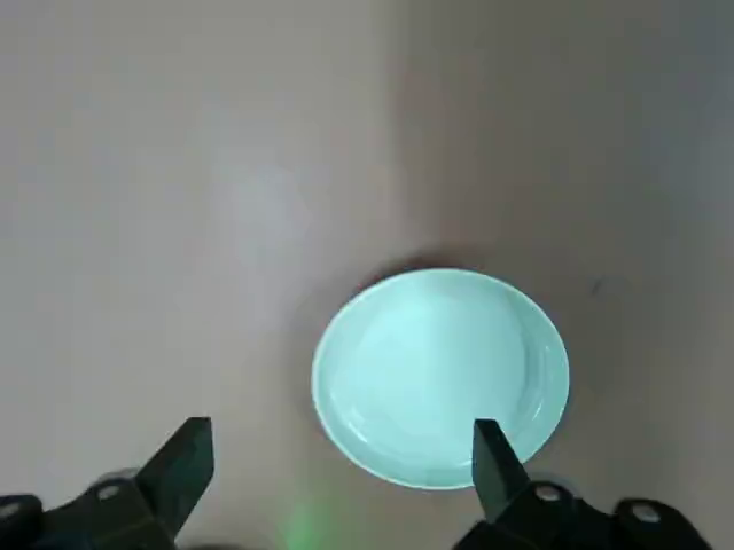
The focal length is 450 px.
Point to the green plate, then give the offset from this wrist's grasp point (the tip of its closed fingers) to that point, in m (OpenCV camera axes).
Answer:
[440, 376], offset (0.066, 0.025, 0.199)

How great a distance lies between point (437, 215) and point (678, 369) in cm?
22.5

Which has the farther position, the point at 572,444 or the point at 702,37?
the point at 572,444

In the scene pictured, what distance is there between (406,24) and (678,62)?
16.8cm

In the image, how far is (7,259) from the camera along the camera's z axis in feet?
1.133

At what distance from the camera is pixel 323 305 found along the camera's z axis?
0.343 metres

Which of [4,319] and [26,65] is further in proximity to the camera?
[4,319]

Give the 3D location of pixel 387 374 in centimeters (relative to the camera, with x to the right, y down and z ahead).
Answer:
(1.4, 7.4, 35.6)

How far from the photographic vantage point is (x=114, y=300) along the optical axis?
0.352 metres

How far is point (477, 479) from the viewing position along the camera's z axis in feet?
0.430

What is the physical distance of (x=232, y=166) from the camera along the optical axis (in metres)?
0.310

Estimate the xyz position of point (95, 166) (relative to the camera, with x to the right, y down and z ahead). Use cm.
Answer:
(-19.6, -8.2, 31.6)

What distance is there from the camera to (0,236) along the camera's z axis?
0.339 m

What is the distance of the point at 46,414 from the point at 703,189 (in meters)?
0.552

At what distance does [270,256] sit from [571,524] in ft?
0.907

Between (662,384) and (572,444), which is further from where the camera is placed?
(572,444)

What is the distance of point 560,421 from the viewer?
0.366 m

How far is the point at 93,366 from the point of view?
374mm
